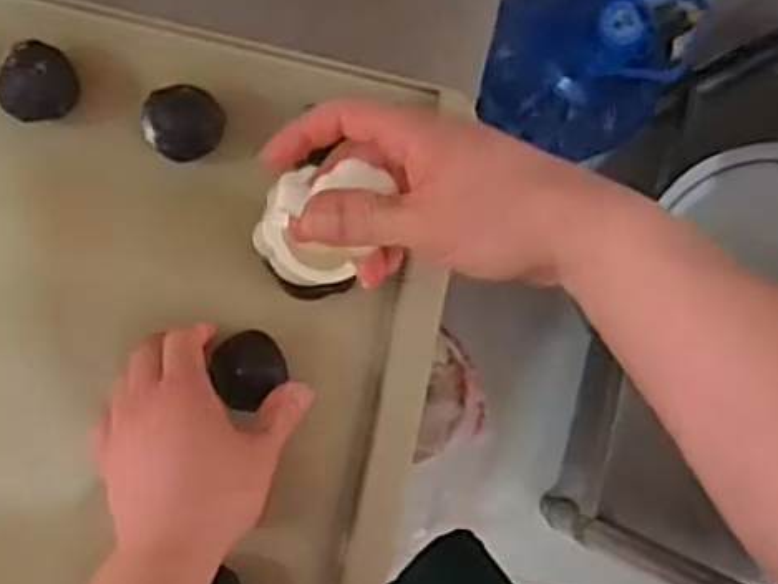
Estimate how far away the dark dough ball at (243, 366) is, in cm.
55.6
